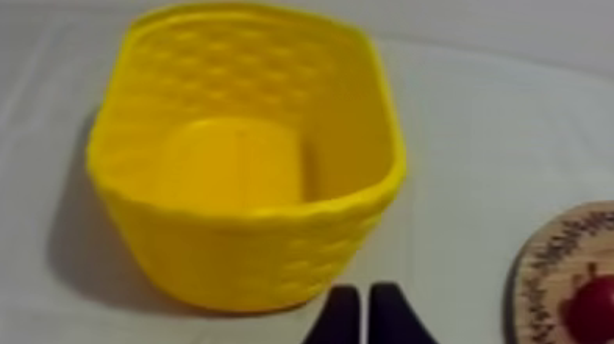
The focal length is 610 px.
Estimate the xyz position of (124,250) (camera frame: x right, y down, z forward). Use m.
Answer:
(-0.137, 0.058, 0.437)

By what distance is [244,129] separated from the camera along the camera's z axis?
1.749ft

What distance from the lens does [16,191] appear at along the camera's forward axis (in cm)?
46.9

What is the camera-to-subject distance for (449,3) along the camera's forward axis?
0.707 m

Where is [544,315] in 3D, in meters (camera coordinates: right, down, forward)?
(0.179, 0.108, 0.425)

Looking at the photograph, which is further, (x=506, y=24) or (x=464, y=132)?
(x=506, y=24)

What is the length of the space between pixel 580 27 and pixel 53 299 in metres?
0.685

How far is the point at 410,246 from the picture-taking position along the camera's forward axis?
477 millimetres

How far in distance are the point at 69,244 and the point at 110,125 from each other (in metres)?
0.113

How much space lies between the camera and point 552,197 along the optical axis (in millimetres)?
545

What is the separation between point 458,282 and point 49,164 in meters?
0.360

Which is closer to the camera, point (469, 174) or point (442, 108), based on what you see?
point (469, 174)

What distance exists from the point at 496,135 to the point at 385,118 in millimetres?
260

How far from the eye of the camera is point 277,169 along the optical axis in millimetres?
508

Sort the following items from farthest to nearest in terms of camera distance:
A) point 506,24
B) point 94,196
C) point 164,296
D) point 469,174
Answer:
1. point 506,24
2. point 469,174
3. point 94,196
4. point 164,296

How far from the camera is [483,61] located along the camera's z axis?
2.398 ft

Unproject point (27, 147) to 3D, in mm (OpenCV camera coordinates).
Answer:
(-257, -24, 513)

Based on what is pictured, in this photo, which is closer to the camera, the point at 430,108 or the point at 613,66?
the point at 430,108

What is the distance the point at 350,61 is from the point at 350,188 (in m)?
0.106

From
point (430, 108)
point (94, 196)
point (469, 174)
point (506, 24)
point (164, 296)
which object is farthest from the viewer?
point (506, 24)

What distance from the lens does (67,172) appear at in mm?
492

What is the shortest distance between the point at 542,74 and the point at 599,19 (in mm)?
111

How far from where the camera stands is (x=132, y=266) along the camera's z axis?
427 millimetres
